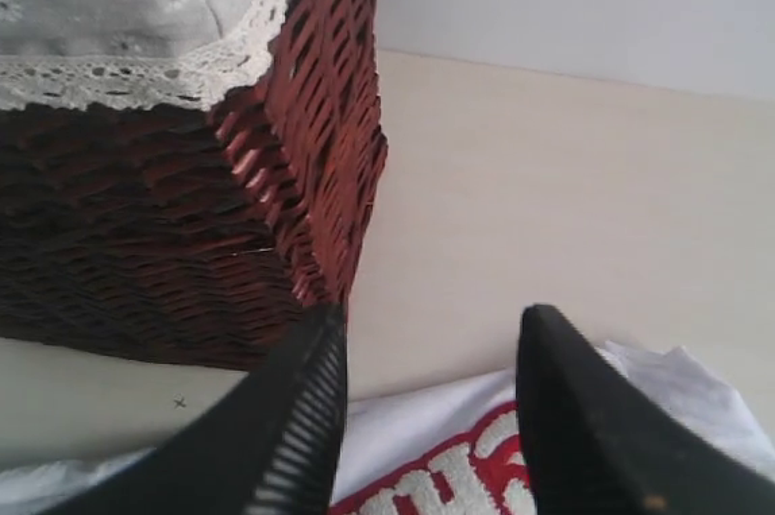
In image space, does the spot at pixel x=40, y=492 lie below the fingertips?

yes

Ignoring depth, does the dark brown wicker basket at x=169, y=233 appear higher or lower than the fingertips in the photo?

higher

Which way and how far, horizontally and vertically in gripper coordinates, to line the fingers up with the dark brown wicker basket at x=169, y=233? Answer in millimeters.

115 mm to the left, then 58 mm down

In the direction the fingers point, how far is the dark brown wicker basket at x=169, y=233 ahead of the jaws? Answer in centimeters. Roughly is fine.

17 cm

